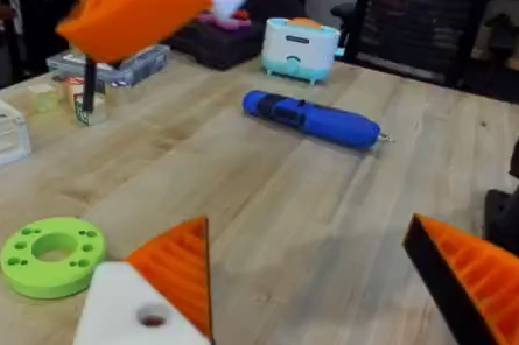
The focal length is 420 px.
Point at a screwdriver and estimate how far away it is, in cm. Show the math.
Pixel: (338, 126)
Edges: (243, 102), (392, 140)
Span in pixels = √((392 − 243)² + (140 − 102)²) = 154 px
Actual span ≈ 23.2 cm
Distance from the camera = focal length × actual span ÷ span in pixels = 420 × 23.2 ÷ 154 = 63.3 cm
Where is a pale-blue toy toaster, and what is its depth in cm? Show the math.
Pixel: (300, 44)
Edges: (265, 41), (332, 56)
Span in pixels = √((332 − 265)² + (56 − 41)²) = 69 px
Actual span ≈ 12.4 cm
Distance from the camera = focal length × actual span ÷ span in pixels = 420 × 12.4 ÷ 69 = 75.5 cm
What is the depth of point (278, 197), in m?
0.495
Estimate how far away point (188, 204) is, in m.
0.470
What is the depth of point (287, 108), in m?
0.621
